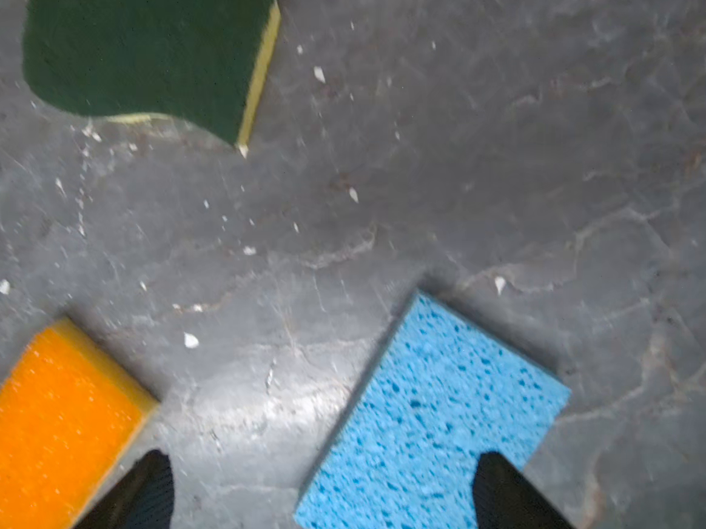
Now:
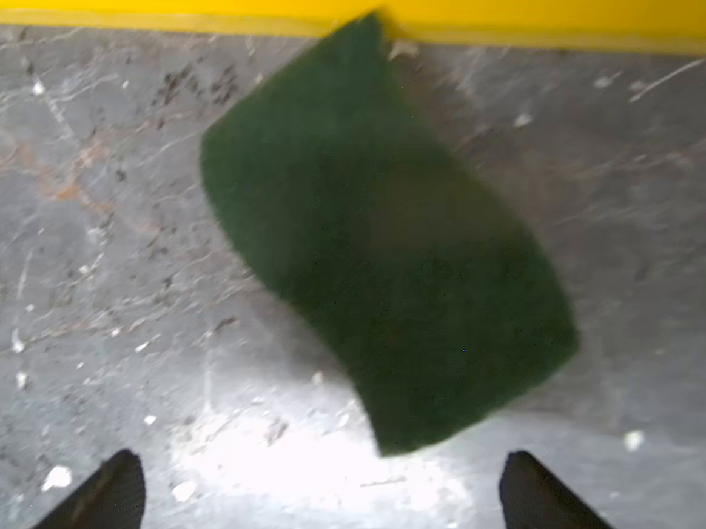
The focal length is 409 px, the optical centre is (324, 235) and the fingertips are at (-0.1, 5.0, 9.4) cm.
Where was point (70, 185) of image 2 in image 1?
out of view
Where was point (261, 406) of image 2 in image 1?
[32, 215]
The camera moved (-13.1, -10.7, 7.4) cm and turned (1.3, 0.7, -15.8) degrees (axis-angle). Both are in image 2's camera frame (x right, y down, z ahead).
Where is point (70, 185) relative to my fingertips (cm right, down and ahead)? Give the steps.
Match in image 1: out of view, so can't triangulate
Depth by eye ≈ 15.7 cm
Right of the camera = (x - centre x) * depth / focal length = (70 - 324) * 15.7 / 409 = -9.8 cm
Down from the camera = (y - centre y) * depth / focal length = (185 - 235) * 15.7 / 409 = -1.9 cm
From the fingertips = (right, down, depth) - fingertips = (-9.8, -1.9, 15.7) - (-0.1, 5.0, 9.4) = (-9.7, -6.9, 6.3) cm
Between the fingers? no
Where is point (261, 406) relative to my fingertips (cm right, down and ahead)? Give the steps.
Match in image 1: (32, 215)
Lens distortion: small
Corrected for the turn = (32, 215) rotated by (-1.3, -0.7, 15.8) degrees = (41, 144)
Shift in y = 144 - 406 = -262 px
Pixels from centre = 144 - 235 = -91 px
Depth = (focal length * move down - pixels from centre * move ahead) / shift = (409 * (-10.7) - (-91) * 7.4) / (-262) = (-4376.3 - (-673.4)) / (-262) = -3702.9 / (-262) = 14.1 cm
Right of the camera ≈ -2.2 cm
Down from the camera ≈ 5.6 cm
From the fingertips = (right, down, depth) - fingertips = (-2.2, 5.6, 14.1) - (-0.1, 5.0, 9.4) = (-2.1, 0.6, 4.7) cm
Between the fingers? no
